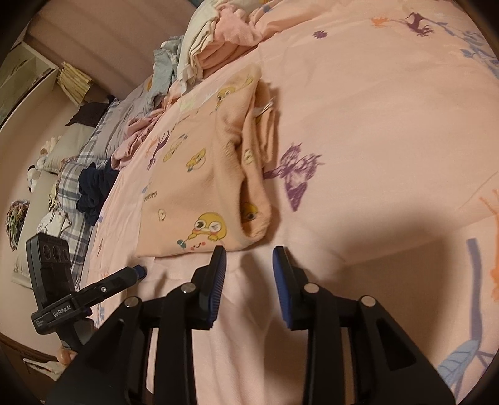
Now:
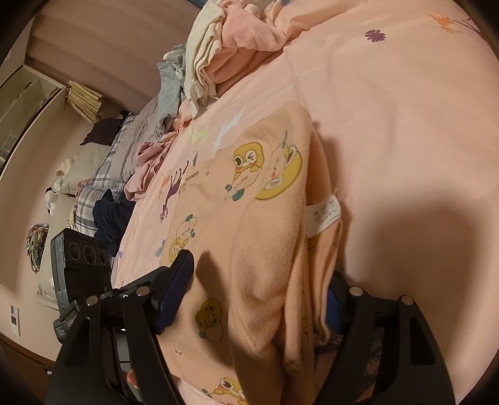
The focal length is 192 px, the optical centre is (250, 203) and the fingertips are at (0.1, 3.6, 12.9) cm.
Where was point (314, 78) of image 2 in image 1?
[274, 61]
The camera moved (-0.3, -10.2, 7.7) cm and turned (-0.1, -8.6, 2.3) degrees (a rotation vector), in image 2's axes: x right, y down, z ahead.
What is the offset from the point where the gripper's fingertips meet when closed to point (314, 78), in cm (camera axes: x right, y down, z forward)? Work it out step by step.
Match in image 1: (274, 61)
Lens distortion: too large to triangulate
Depth by eye ~ 16.8 cm
Right of the camera ~ 7.0 cm
Down from the camera ~ -13.7 cm
From the fingertips = (right, down, depth) - fingertips = (7.0, -13.7, 16.8) - (0.1, 3.6, 12.9) = (6.9, -17.3, 3.9) cm
If I closed now, would that point be between the fingertips? no
